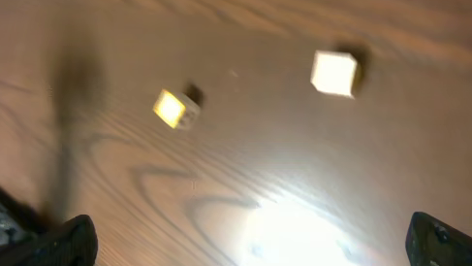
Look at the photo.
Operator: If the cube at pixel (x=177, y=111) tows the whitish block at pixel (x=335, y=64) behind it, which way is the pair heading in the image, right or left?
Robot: Left.
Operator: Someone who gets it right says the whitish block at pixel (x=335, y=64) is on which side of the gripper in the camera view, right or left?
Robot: Right.
